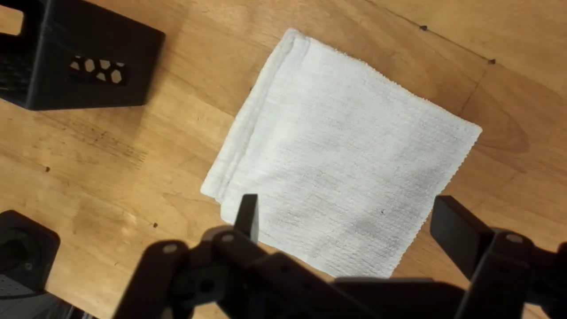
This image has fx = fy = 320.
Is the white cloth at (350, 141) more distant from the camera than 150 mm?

Yes.

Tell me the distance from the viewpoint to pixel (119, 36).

~268 mm.

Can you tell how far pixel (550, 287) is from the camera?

~111 mm.

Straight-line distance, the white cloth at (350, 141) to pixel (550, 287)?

~225 mm.

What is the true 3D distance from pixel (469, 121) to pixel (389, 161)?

~82 mm.

